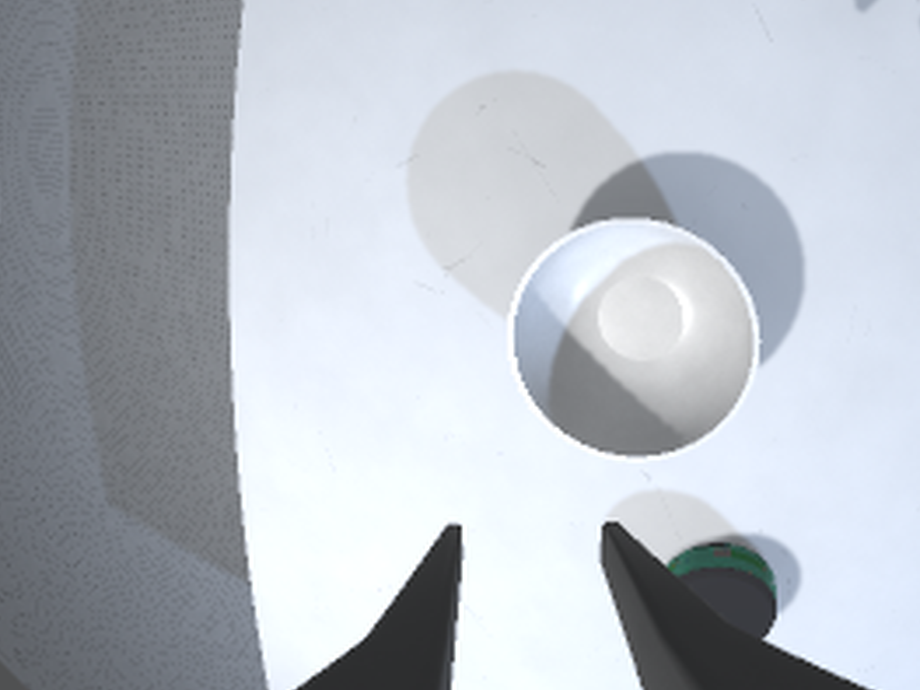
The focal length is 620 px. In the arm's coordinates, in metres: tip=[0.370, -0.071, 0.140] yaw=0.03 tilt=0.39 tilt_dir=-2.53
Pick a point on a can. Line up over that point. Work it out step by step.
Can: at (732, 583)
Going straight down, the gripper lands at: (640, 295)
Gap right in the picture ≈ 0.082 m
Gap up in the picture ≈ -0.172 m
Picture right, in the arm's axes = (cos(yaw), sin(yaw)) = (cos(0.03), sin(0.03)) = (1.000, 0.030)
Picture up, in the arm's axes = (-sin(yaw), cos(yaw)) = (-0.030, 1.000)
Move = gap right × picture right + gap up × picture up = 0.082 × (1.000, 0.030) + (-0.172) × (-0.030, 1.000) = (0.087, -0.170) m
New position = tip + move = (0.370, -0.071) + (0.087, -0.170) = (0.457, -0.241) m
Distance to move = √(0.087² + (-0.170)²) = 0.191 m
Lined up before the move (within 0.02 m)? 0.191 ≥ 0.02, so no
